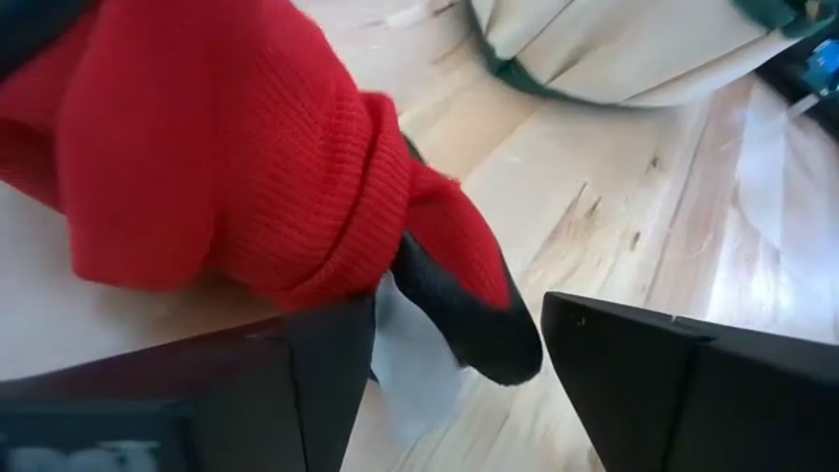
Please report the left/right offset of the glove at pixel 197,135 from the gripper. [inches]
left by 2.0
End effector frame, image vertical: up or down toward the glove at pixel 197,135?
up
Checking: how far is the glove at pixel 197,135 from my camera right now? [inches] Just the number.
3.1
